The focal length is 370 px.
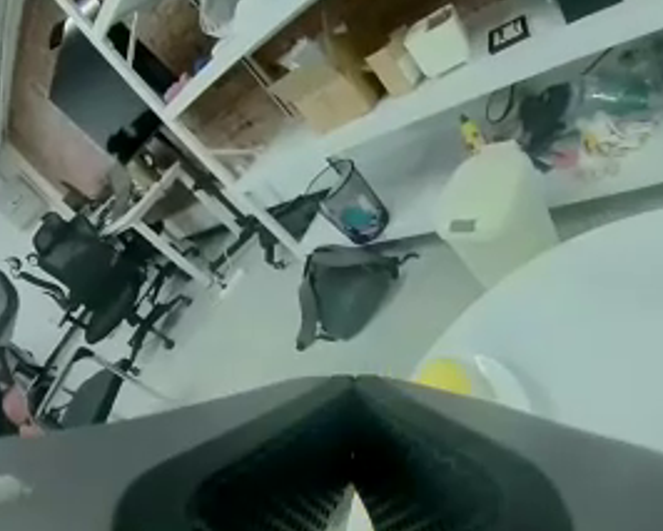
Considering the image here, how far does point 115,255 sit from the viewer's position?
7.699ft

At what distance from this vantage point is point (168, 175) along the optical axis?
2406 mm

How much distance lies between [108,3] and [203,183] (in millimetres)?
1325

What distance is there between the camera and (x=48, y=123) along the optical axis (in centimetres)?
321.2

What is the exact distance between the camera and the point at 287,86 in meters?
1.04

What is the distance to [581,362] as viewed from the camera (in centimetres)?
25.7

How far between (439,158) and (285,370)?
41.50 inches

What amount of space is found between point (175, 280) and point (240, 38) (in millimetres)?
2588

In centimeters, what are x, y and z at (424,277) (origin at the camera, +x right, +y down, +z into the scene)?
(33.1, 4.9, 132.6)

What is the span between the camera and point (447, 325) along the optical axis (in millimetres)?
1152

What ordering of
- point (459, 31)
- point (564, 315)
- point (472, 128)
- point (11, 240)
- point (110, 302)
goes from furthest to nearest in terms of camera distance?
point (11, 240), point (110, 302), point (472, 128), point (459, 31), point (564, 315)

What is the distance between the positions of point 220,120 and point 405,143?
1.17 metres

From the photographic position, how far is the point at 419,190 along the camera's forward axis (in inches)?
54.63

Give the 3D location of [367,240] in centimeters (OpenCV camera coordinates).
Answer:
(13.5, -9.2, 141.2)

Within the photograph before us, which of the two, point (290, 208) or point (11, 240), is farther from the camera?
point (11, 240)

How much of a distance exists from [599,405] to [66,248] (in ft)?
9.79

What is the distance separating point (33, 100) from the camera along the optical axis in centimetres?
301.4

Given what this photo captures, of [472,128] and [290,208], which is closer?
[472,128]

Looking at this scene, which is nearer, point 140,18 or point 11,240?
point 140,18

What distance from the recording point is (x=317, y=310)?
4.920 ft

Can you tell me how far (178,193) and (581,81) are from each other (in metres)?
2.92

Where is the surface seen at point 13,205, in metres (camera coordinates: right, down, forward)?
(-4.254, -0.618, 4.224)

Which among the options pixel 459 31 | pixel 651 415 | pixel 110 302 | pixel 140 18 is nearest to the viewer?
pixel 651 415
